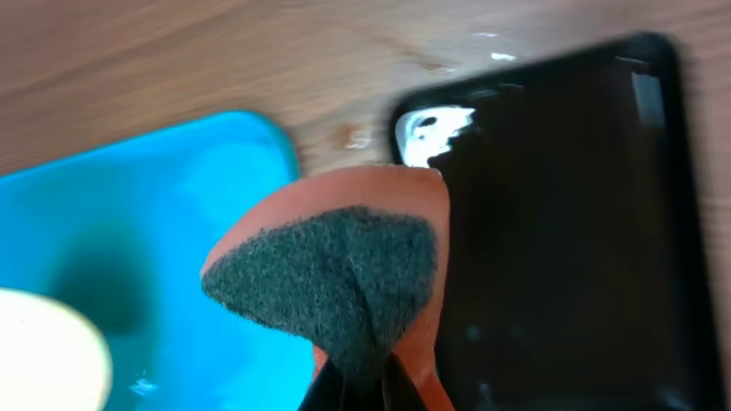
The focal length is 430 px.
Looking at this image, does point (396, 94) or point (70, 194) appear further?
point (70, 194)

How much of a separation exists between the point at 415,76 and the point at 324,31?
79mm

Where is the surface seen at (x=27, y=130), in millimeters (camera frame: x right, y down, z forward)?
(-330, -73, 417)

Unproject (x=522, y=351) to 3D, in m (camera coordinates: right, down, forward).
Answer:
(0.120, 0.112, 0.328)

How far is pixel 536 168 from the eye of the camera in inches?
12.20

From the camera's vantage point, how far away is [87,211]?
0.410 meters

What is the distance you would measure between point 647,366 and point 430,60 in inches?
10.74

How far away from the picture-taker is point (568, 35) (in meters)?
0.298

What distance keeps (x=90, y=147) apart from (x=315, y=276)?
1.334 feet

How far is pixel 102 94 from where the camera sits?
1.284 feet

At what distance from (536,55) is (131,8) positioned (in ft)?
1.101

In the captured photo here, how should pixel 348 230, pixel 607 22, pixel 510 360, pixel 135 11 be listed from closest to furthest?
pixel 348 230
pixel 607 22
pixel 510 360
pixel 135 11

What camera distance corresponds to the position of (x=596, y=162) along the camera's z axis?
301 millimetres

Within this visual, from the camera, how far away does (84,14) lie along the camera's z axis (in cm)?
38.5

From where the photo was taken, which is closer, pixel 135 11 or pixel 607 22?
pixel 607 22

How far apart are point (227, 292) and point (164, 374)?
38.9 centimetres

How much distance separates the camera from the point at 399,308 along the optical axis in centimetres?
8.8

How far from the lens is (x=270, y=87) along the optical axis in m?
0.353

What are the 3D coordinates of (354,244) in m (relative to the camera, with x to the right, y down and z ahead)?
(-0.002, 0.008, 0.088)

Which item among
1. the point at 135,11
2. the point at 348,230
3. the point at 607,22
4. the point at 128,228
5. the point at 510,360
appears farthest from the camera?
the point at 128,228

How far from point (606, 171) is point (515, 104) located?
0.077 meters

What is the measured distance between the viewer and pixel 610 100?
0.965ft
